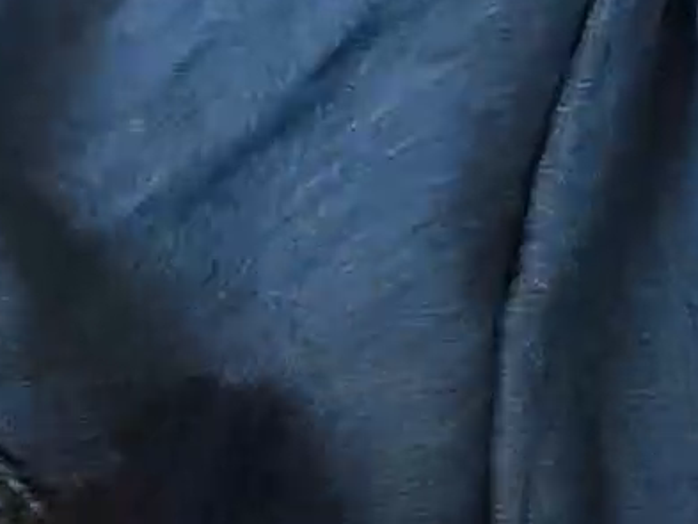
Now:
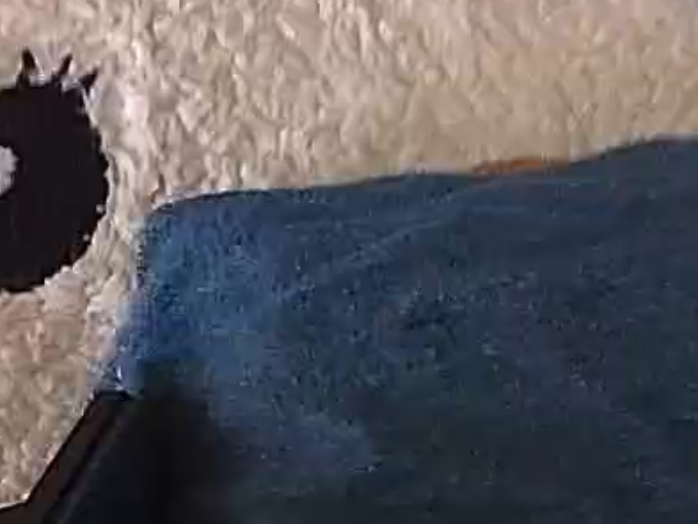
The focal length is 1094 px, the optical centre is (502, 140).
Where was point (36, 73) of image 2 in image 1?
out of view
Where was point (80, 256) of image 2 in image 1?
out of view
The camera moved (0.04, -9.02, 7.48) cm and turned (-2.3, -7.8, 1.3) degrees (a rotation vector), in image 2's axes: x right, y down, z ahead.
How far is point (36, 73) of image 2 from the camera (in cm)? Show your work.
Match in image 1: out of view, so can't triangulate
Depth by eye ≈ 14.3 cm
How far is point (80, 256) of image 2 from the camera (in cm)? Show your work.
Match in image 1: out of view, so can't triangulate
Depth by eye ≈ 12.9 cm
